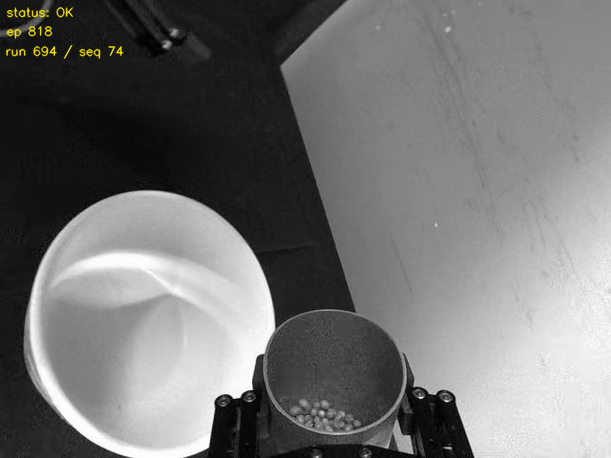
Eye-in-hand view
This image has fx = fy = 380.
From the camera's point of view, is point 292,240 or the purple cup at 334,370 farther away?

point 292,240

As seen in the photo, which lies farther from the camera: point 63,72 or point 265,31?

point 265,31

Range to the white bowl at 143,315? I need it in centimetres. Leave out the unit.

24.4

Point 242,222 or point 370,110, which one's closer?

point 242,222

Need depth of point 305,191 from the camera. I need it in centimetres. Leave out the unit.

46.0

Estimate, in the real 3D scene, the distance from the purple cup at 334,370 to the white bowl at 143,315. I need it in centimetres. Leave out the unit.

14.4

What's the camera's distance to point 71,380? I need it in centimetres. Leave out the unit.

20.1

